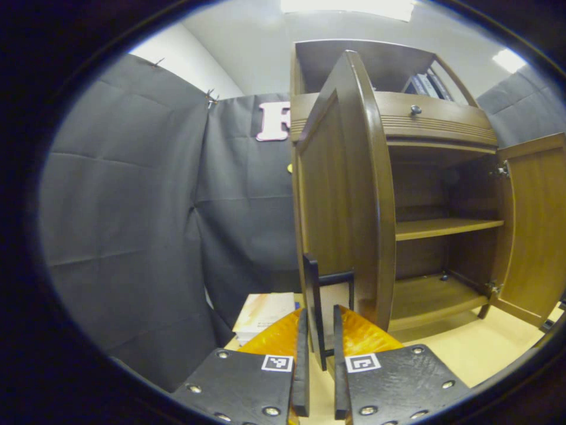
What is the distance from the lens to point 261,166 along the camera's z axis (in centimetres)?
104.5

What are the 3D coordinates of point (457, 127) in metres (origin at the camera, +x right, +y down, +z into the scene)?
(0.431, -0.261, 0.276)

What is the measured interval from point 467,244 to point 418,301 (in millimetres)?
320

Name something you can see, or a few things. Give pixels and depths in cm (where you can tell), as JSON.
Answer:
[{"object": "shoe cabinet", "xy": [435, 124], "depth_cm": 29.8}, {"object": "small dark knob", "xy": [415, 110], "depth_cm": 29.9}, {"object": "light wooden floor", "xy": [482, 354]}]

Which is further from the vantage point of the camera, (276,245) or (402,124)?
(276,245)

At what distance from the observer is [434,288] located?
0.485m

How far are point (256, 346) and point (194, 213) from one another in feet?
3.281

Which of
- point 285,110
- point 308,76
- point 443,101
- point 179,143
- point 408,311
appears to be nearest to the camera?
point 443,101

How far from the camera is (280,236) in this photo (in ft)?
3.275

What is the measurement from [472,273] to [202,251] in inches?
50.18

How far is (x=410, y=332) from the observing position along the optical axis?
13.11 inches

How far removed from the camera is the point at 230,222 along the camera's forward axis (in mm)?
1005

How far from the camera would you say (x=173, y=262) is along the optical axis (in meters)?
0.751

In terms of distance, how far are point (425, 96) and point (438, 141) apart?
168mm

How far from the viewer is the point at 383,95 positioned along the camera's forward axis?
339 mm

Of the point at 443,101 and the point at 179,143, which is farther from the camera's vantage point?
the point at 179,143

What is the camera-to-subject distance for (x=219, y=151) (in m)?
1.055

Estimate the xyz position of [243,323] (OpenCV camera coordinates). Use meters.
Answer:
(-0.136, 0.374, 0.474)
